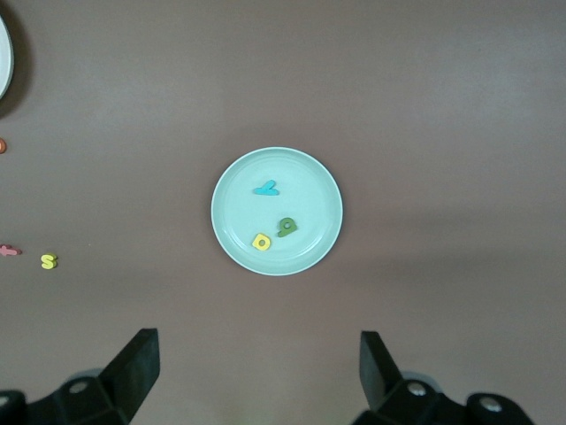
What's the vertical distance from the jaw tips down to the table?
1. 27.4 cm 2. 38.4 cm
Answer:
2
